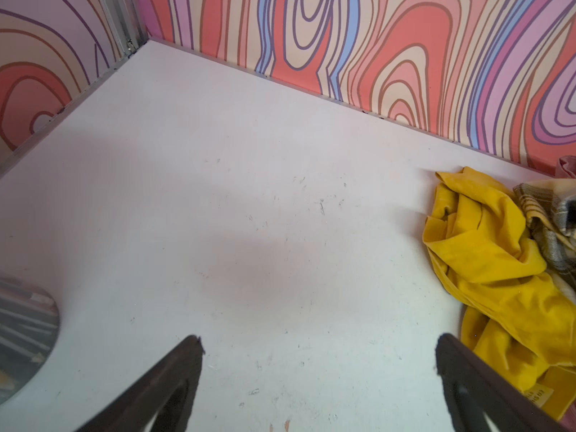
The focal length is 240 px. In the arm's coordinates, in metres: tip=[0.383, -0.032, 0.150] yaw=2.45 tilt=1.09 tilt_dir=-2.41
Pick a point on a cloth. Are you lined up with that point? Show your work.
Cloth: at (525, 329)
Spot straight below the gripper: (270, 374)
Offset right in the image ~ 0.232 m
Offset up in the image ~ 0.032 m
Image right, in the arm's axes = (cos(yaw), sin(yaw)) = (cos(2.45), sin(2.45)) = (-0.770, 0.638)
Image up, in the arm's axes = (-sin(yaw), cos(yaw)) = (-0.638, -0.770)
Move = offset right * image right + offset up * image up = 0.232 * (-0.770, 0.638) + 0.032 * (-0.638, -0.770) = (-0.199, 0.123) m
New position = tip + move = (0.383, -0.032) + (-0.199, 0.123) = (0.184, 0.091) m
Distance to move = sqrt((-0.199)**2 + 0.123**2) = 0.234 m
Lined up (within 0.02 m)? 0.234 >= 0.02, so no
